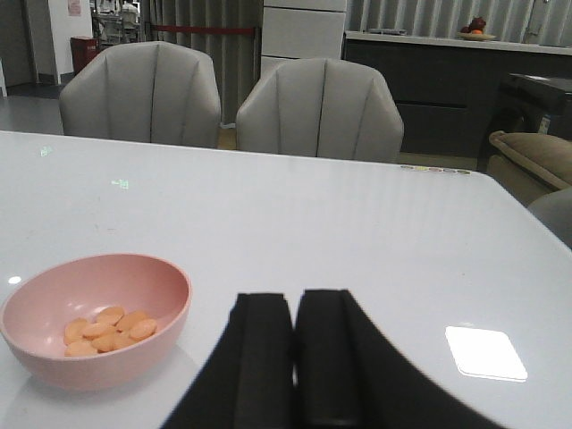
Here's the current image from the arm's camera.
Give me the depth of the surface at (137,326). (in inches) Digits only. 14.5
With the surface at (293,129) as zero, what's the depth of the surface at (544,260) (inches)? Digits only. -29.5
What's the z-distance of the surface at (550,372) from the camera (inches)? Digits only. 14.9
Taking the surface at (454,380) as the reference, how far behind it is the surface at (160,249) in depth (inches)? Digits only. 6.4
